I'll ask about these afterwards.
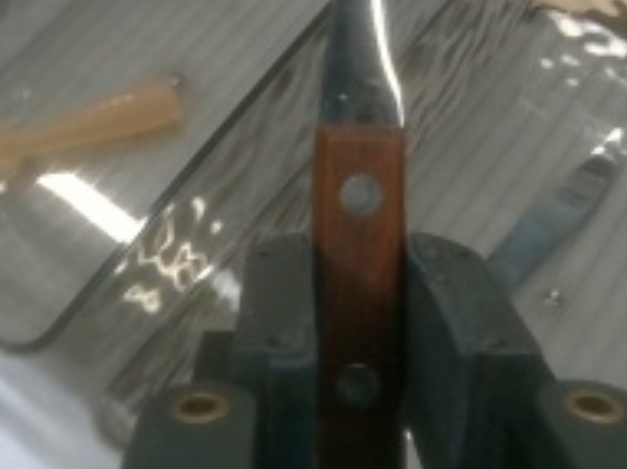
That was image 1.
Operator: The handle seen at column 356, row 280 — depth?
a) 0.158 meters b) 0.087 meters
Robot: b)
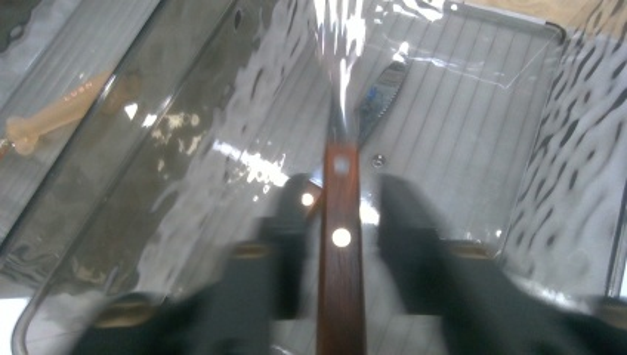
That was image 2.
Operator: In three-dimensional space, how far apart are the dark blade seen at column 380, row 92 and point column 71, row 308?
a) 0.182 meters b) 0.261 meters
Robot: a)
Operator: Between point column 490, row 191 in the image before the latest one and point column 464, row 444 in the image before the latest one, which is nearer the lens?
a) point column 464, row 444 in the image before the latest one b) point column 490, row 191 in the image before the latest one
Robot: a)
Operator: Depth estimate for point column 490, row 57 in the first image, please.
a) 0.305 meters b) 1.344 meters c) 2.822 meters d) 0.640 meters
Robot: a)
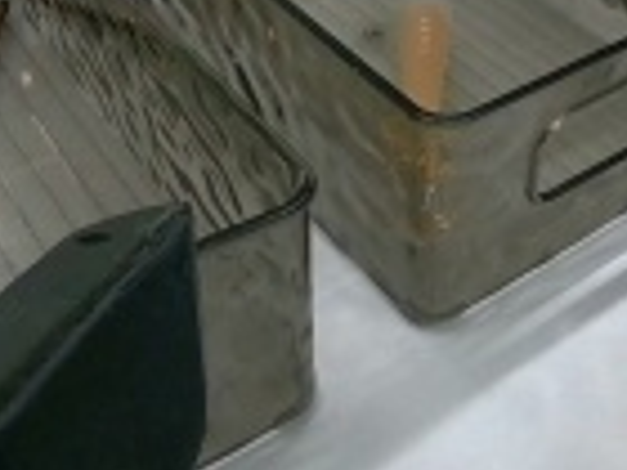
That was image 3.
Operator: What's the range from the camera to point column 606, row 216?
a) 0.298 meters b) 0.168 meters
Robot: a)
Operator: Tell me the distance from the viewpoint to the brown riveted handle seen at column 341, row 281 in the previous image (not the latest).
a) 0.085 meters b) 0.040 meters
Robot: a)
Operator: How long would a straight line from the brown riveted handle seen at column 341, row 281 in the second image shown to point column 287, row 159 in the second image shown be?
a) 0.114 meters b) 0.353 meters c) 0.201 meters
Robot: a)
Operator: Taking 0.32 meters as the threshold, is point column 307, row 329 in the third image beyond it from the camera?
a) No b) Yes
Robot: a)
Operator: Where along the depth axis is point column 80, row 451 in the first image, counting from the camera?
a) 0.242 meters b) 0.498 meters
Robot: a)
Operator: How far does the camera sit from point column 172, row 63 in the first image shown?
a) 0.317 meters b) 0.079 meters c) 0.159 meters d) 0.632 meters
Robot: a)
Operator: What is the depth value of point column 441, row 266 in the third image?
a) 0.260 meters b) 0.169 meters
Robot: a)
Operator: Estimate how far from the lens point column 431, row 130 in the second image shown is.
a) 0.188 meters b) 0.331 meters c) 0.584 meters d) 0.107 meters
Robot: a)
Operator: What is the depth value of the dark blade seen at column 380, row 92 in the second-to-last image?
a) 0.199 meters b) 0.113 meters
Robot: a)
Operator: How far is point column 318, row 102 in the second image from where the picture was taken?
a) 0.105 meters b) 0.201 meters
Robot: b)
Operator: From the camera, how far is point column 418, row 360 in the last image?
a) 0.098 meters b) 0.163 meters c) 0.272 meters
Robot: c)
